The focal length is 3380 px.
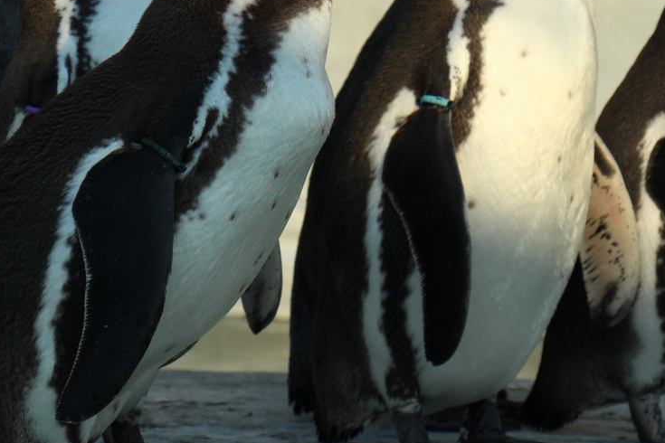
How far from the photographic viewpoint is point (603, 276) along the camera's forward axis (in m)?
6.19

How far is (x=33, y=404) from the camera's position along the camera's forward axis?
14.8ft

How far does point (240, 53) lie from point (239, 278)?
1.06 ft

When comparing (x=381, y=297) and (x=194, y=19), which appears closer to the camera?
(x=194, y=19)

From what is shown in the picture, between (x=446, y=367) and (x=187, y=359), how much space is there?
4.64 m

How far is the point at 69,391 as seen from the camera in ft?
14.1

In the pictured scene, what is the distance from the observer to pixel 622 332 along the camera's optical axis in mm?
6336

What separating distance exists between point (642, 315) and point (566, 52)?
778 millimetres

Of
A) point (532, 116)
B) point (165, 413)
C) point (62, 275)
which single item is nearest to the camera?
point (62, 275)

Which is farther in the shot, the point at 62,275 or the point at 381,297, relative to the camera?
the point at 381,297

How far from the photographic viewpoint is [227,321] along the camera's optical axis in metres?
11.8

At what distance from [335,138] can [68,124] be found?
181 cm

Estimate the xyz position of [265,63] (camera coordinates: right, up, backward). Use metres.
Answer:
(-0.09, 0.22, -4.69)

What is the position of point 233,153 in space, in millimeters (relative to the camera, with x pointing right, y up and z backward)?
(-133, 92, -4572)

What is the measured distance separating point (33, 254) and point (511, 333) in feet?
4.93

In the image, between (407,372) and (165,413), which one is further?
(165,413)

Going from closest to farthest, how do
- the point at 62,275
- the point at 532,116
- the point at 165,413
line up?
the point at 62,275, the point at 532,116, the point at 165,413

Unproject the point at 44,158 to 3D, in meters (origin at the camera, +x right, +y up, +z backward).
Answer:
(-0.39, 0.09, -4.61)

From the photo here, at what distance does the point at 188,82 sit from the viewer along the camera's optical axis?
4.59m

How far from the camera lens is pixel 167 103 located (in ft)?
14.9

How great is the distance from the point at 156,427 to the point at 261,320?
902 millimetres

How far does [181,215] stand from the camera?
14.9 ft

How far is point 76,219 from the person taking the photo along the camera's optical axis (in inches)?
170
